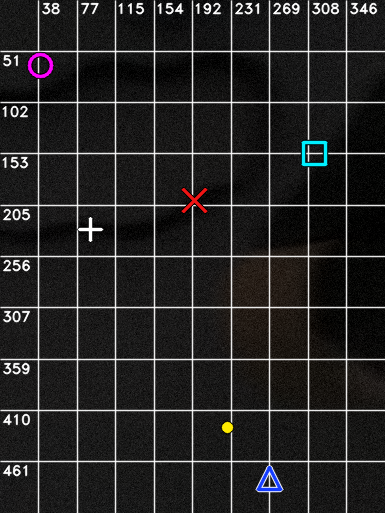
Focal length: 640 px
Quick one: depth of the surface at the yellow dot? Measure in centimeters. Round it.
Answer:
Estimated at 23cm.
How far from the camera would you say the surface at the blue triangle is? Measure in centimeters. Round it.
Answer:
The surface at the blue triangle sits about 23cm away.
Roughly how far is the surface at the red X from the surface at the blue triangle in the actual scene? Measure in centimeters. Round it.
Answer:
They're about 11cm apart.
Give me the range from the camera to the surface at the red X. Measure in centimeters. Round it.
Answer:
The depth is 25cm.
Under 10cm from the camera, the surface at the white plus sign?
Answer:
no
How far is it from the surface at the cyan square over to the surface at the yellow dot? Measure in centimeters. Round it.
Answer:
11cm or so.
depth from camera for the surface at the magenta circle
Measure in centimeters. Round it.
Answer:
About 26cm from the camera.
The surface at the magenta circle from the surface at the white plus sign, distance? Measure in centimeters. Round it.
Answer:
I'd say 7cm.
